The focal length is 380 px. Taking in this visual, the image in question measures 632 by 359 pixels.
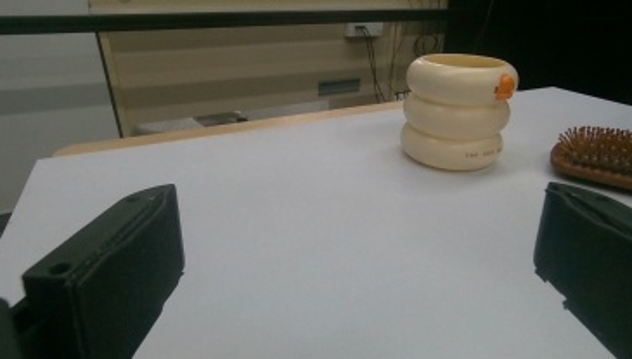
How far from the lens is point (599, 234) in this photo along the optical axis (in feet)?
0.234

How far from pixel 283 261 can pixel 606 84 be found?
4.802ft

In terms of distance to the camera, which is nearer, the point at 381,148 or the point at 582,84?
the point at 381,148

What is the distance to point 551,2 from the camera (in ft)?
4.550

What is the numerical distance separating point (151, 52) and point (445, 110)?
126.5 centimetres

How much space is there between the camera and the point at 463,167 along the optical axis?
14.23 inches

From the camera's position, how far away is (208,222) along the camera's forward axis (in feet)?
0.945

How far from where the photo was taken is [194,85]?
143.9 cm

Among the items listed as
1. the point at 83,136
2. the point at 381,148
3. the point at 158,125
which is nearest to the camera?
the point at 381,148

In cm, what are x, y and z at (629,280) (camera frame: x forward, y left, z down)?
(6.6, -5.6, 1.8)

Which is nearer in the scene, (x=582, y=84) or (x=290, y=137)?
(x=290, y=137)

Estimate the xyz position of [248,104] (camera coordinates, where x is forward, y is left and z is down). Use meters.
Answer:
(1.566, 0.282, -0.311)

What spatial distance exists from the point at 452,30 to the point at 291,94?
2.316 ft

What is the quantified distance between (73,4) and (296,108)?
868mm

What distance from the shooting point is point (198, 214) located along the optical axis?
0.298 m

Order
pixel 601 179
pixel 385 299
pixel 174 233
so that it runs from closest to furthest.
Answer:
1. pixel 174 233
2. pixel 385 299
3. pixel 601 179

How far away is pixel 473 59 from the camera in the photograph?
38.9cm

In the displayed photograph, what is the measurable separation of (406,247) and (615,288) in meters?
0.196

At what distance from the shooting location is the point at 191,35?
134.9 centimetres

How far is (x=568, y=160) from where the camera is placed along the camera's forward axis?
35.4 cm

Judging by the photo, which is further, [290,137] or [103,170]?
[290,137]

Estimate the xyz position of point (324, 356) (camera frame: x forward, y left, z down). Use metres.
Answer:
(0.185, -0.004, 0.087)

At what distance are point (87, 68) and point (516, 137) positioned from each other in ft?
4.275
